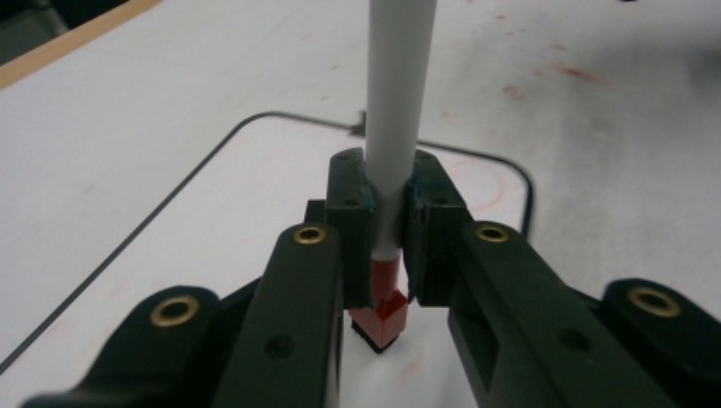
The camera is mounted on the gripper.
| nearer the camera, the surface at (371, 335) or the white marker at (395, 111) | the white marker at (395, 111) |
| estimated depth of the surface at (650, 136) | 18.7 centimetres |
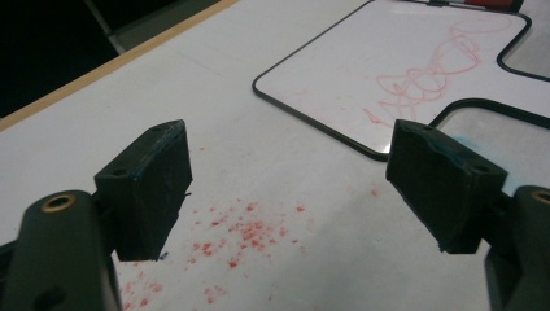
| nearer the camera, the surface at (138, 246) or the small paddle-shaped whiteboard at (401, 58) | the surface at (138, 246) |
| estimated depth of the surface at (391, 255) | 14.5 centimetres |
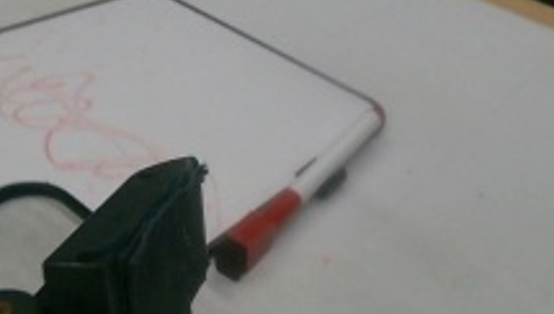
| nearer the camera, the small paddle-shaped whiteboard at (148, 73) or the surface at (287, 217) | the surface at (287, 217) |
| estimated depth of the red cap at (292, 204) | 24.2 centimetres |
